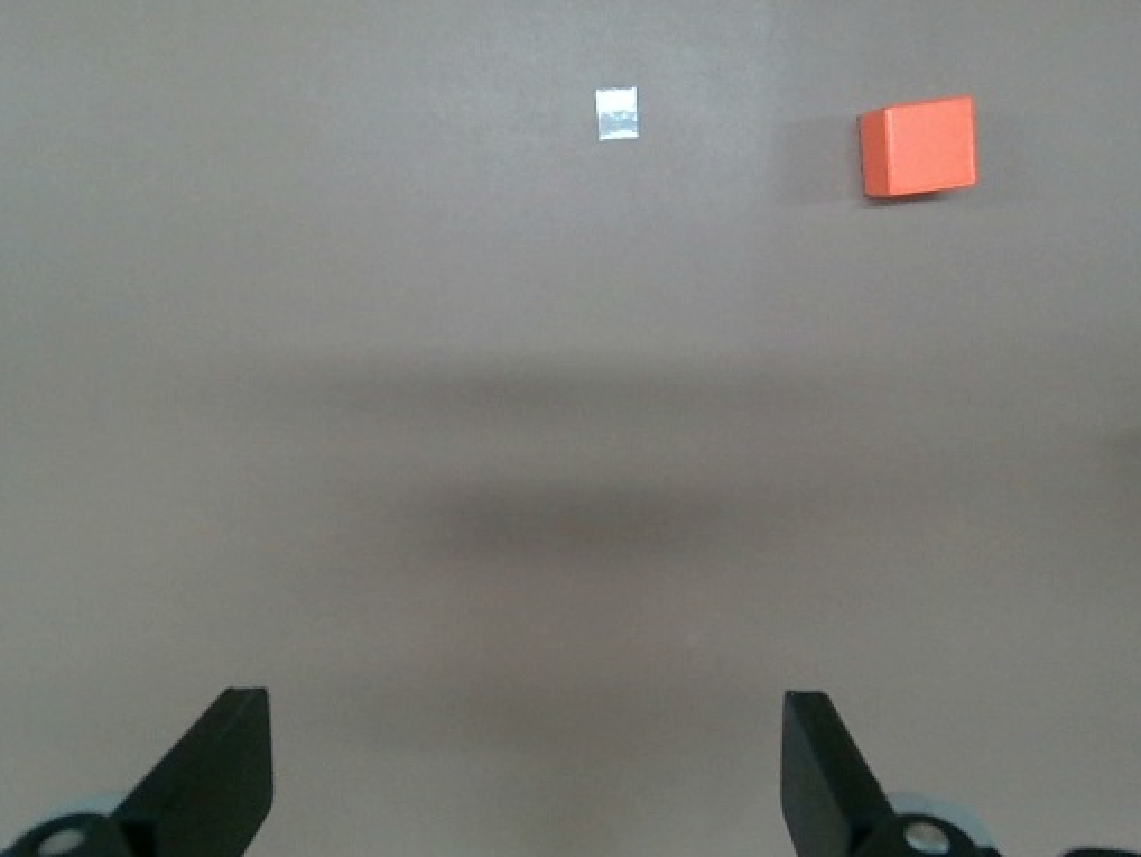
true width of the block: 6.1 cm
